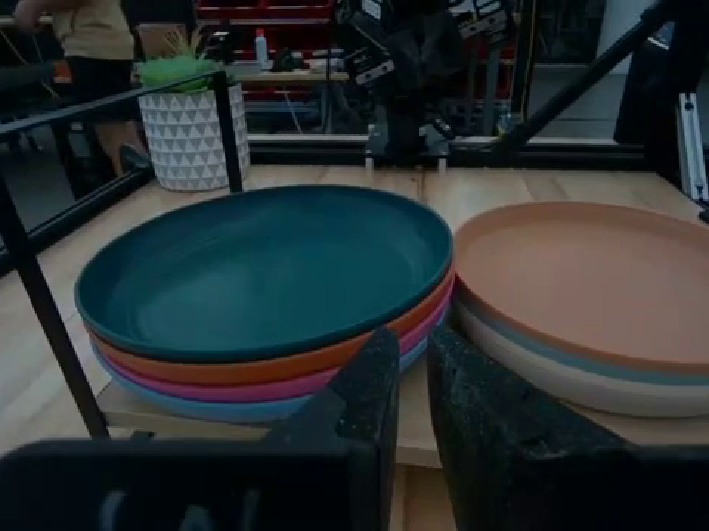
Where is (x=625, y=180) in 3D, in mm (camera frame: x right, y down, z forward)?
(382, -120, 654)

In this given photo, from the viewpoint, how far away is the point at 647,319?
0.899 ft

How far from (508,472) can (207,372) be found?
0.510 ft

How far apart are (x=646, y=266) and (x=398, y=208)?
0.17m

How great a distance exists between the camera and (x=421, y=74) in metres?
0.50

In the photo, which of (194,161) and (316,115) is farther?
(316,115)

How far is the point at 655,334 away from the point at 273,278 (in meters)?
0.23

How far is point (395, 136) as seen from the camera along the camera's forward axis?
27.56 inches

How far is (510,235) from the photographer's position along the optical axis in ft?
1.13

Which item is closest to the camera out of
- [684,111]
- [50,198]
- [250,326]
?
[250,326]

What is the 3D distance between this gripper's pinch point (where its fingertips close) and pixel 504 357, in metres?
0.14

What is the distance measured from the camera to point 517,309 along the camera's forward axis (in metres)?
0.28

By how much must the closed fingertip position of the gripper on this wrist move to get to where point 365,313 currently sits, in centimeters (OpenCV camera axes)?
(-0.9, 0.6, 15.2)

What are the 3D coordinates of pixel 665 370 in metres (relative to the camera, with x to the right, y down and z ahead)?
(0.134, 0.045, 0.198)

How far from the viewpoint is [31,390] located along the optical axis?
0.31 m

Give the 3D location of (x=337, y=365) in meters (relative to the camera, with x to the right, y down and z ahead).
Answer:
(-0.007, 0.042, 0.200)

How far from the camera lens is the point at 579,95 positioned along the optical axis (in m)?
0.66

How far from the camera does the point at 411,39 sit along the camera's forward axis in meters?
0.51

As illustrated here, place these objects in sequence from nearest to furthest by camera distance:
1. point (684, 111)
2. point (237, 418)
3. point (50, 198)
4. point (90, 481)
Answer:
point (90, 481) < point (237, 418) < point (684, 111) < point (50, 198)

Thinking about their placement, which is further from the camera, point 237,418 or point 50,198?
point 50,198

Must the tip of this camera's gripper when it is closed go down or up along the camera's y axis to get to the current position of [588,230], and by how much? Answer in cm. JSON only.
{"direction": "up", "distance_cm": 4.6}

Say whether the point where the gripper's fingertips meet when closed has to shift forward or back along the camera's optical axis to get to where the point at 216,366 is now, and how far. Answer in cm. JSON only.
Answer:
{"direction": "forward", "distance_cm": 8.3}

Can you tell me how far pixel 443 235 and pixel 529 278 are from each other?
0.08m

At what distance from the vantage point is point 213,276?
0.31 meters

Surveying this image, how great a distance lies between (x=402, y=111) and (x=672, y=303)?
0.48m

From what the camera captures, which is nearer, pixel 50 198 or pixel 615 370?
pixel 615 370

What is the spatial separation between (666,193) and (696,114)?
0.12 m
